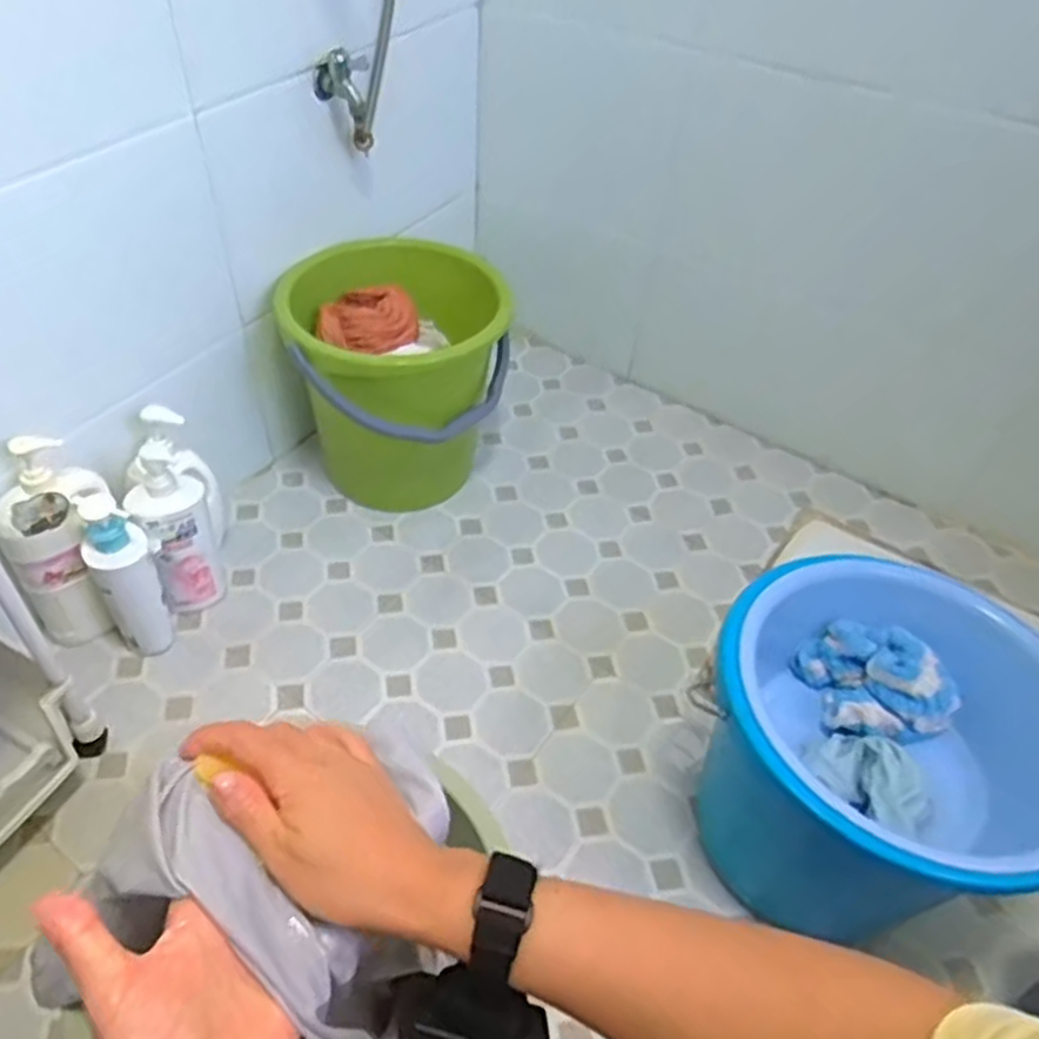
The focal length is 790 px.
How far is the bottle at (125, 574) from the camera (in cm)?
97.7
